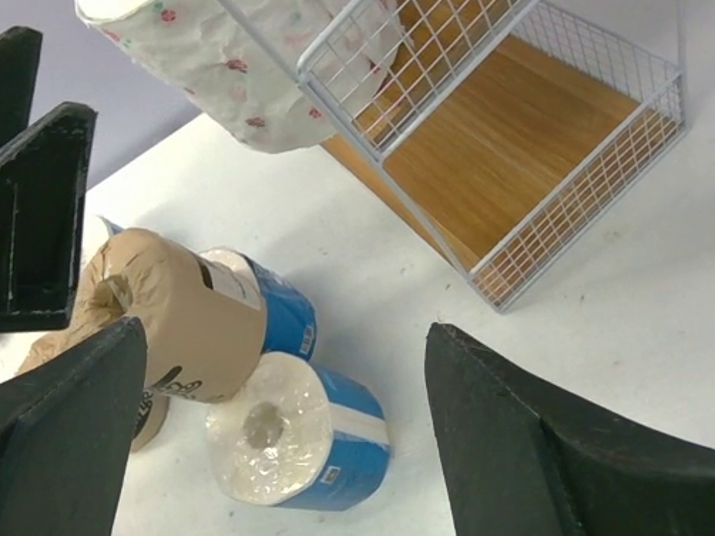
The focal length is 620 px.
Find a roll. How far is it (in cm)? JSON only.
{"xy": [298, 435], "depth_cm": 43.1}
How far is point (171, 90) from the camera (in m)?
0.767
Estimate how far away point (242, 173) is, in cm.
71.0
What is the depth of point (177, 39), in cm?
24.7
